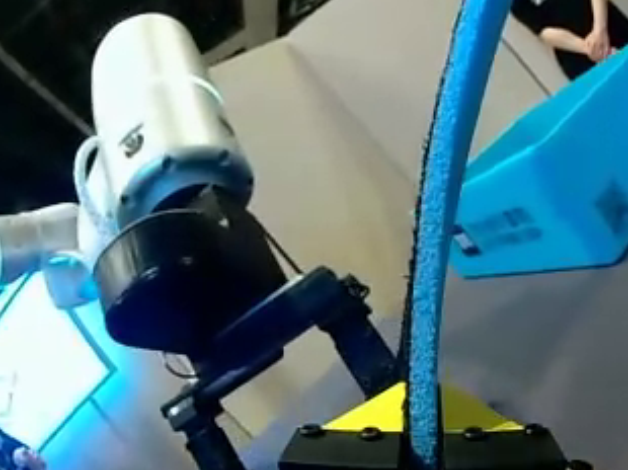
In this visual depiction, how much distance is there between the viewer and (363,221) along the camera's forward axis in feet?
5.819

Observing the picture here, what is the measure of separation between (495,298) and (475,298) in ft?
0.212

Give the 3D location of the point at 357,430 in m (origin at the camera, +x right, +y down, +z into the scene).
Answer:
(0.007, 0.039, 0.078)

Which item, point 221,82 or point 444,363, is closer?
point 444,363

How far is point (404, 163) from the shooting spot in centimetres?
191.1

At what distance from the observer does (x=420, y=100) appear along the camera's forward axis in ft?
6.112

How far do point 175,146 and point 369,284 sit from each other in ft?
4.992

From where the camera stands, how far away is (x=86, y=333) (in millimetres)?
1744

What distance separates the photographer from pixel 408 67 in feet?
6.088

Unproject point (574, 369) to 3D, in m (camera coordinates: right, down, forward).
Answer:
(0.191, 0.106, 0.267)

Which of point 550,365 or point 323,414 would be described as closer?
point 550,365

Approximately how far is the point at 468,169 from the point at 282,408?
1.371 m

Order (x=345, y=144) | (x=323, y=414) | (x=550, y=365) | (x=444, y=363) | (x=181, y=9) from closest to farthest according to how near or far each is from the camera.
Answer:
(x=550, y=365) < (x=444, y=363) < (x=323, y=414) < (x=345, y=144) < (x=181, y=9)

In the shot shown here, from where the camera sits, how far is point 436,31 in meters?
1.808

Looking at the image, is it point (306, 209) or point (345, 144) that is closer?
point (306, 209)

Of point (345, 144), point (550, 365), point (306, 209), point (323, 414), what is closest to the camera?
point (550, 365)

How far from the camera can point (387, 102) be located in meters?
1.892

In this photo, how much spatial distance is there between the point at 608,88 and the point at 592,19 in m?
1.536

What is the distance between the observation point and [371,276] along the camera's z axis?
1.711 meters

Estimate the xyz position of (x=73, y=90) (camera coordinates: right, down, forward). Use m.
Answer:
(-3.127, -1.716, 4.535)

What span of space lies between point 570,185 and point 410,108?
1.648 meters

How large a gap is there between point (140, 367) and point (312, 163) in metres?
1.231

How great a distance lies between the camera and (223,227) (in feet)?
0.651
